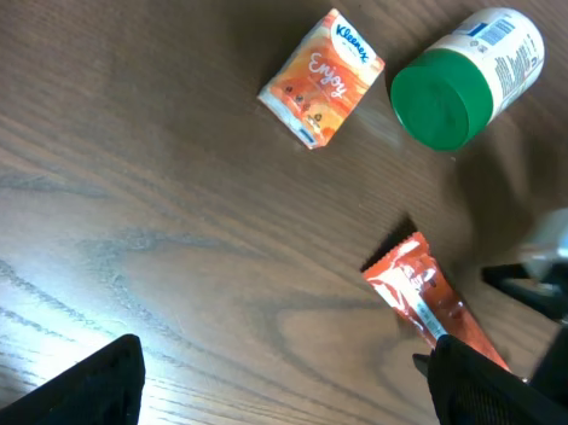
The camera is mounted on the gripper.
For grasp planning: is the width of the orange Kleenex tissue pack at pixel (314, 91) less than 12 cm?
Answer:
Yep.
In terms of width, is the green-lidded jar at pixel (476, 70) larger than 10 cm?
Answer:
Nope.
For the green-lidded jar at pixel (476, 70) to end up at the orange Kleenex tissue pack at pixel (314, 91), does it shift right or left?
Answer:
left
